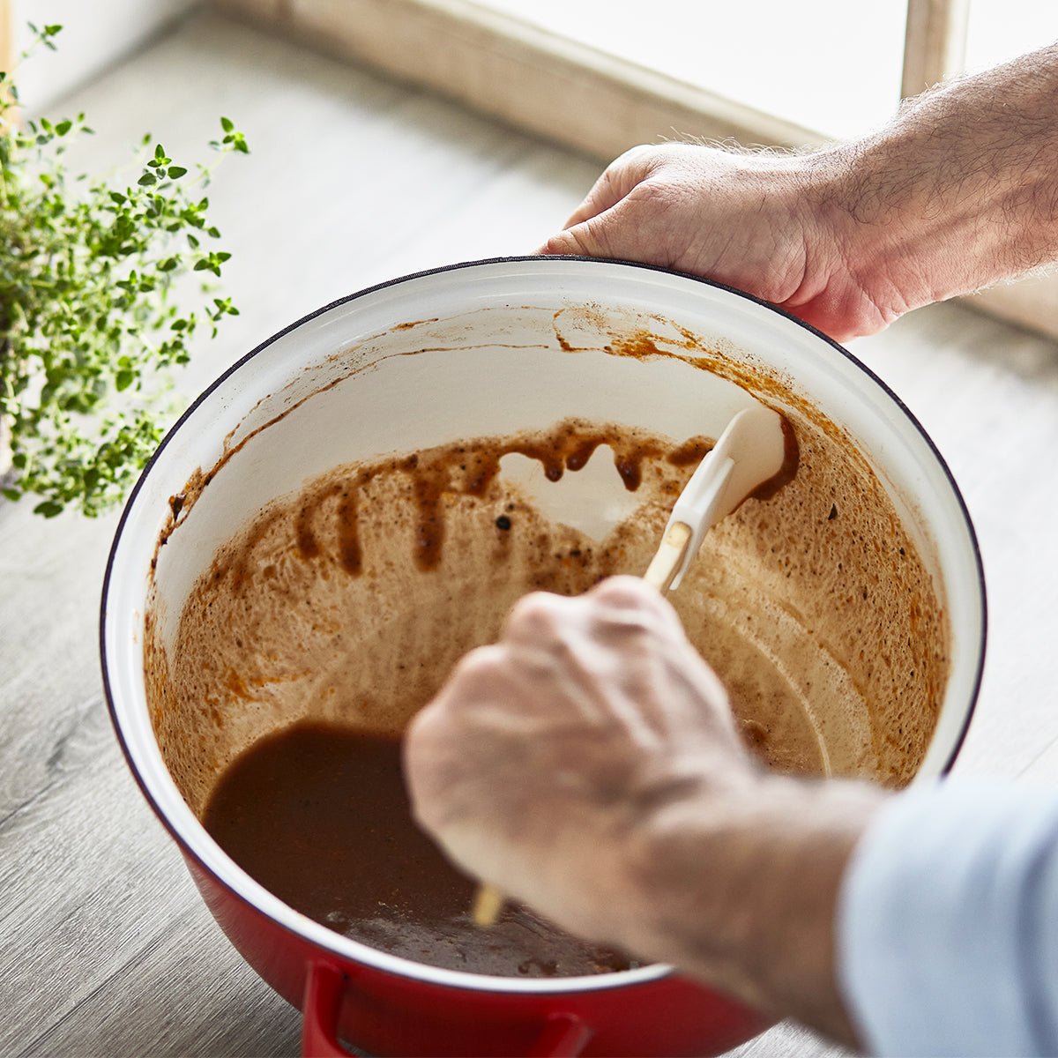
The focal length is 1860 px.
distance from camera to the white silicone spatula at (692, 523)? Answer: Looks like 22.6 inches.
